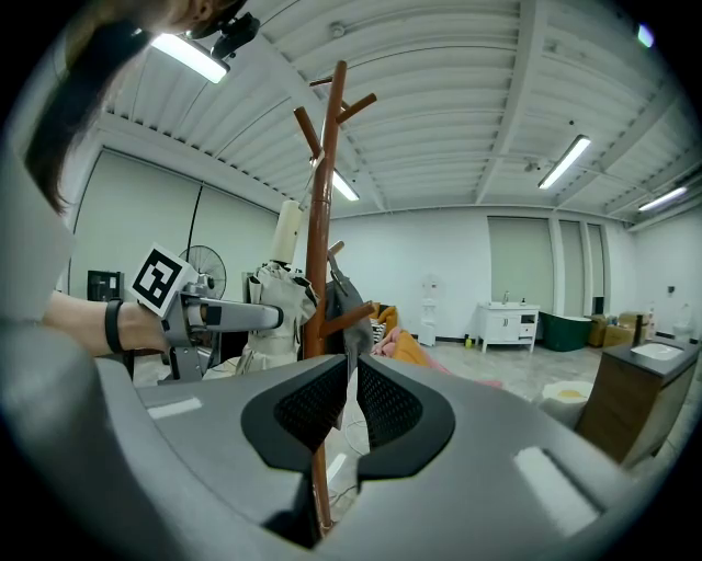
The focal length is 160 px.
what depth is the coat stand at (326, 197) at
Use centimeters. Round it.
24
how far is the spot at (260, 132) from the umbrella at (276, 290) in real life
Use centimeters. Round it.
238
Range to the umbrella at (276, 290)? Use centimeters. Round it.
18
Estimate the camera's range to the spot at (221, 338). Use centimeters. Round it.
17
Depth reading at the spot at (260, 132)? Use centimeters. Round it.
146
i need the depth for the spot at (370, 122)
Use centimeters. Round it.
142
